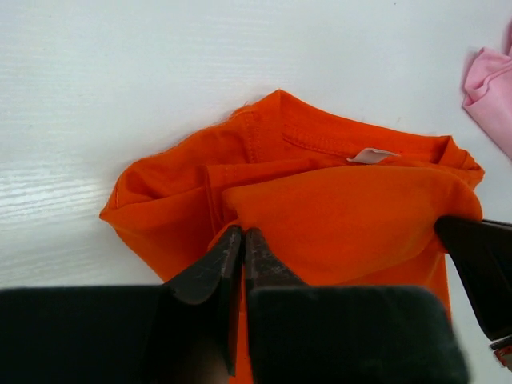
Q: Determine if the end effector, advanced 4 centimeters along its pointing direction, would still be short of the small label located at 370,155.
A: yes
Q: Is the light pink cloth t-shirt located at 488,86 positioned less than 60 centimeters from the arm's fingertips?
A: yes
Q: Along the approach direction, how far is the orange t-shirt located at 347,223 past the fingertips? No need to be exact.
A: 2 centimeters
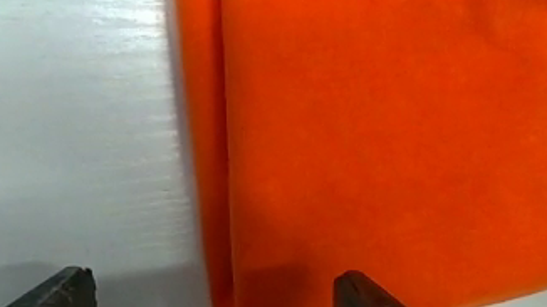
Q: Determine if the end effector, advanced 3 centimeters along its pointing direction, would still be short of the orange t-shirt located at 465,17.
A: yes
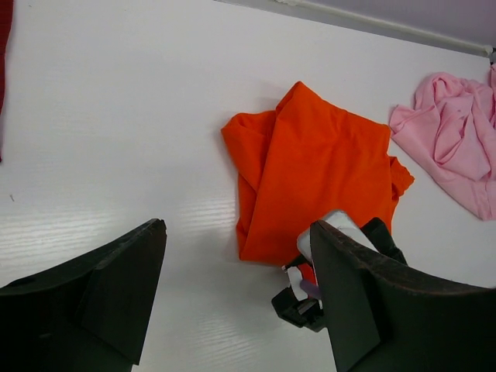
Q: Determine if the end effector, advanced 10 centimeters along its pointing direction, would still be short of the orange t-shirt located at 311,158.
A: yes
